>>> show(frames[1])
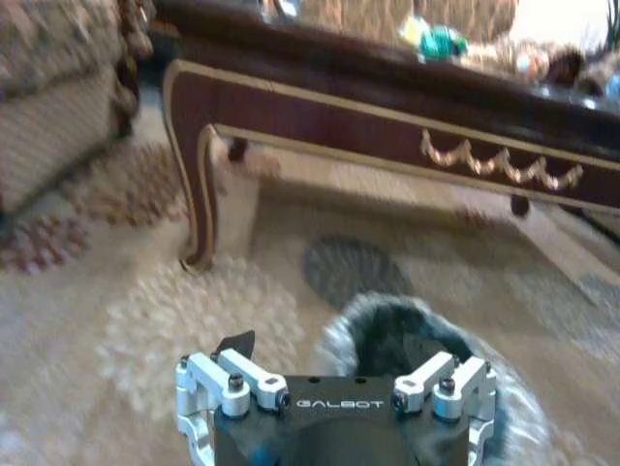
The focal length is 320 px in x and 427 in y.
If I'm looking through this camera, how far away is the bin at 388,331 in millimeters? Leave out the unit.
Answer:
506
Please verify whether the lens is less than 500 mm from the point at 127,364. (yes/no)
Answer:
No
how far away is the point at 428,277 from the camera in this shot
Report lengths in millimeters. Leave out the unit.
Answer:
1107
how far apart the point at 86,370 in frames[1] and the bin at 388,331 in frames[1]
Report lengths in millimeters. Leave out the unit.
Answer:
588
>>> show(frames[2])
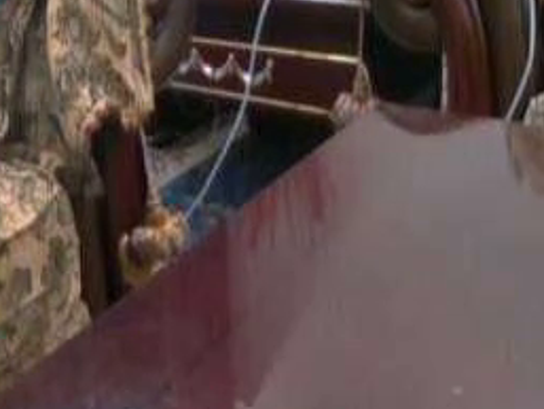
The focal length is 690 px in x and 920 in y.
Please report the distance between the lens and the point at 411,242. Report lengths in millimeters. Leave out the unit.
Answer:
606
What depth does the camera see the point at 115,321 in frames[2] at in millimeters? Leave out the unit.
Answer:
512
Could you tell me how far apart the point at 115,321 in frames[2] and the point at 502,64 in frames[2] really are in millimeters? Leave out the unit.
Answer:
915
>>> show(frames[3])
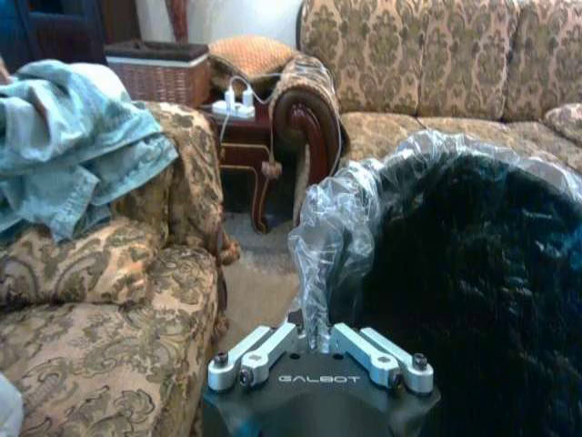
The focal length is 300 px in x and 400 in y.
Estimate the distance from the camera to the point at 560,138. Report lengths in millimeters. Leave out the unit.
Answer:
1620
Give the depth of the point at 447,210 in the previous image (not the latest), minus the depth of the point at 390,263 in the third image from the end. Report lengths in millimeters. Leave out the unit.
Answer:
-472
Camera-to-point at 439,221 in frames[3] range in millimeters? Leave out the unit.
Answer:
250
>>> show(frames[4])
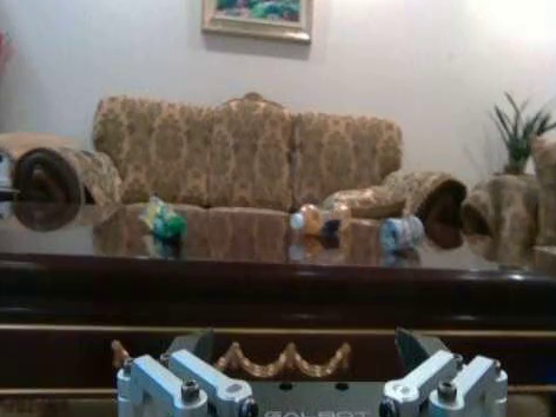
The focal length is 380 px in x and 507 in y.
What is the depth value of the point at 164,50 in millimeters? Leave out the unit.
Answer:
2766
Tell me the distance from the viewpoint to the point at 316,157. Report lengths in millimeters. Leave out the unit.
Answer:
2558
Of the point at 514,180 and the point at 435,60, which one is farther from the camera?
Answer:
point at 435,60
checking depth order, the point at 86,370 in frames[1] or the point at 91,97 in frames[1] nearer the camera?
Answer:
point at 86,370 in frames[1]
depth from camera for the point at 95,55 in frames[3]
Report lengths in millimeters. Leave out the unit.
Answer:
1739
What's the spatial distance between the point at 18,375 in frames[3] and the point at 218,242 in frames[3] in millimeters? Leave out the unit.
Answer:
520
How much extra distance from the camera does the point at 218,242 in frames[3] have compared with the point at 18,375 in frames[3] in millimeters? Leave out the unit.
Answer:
410
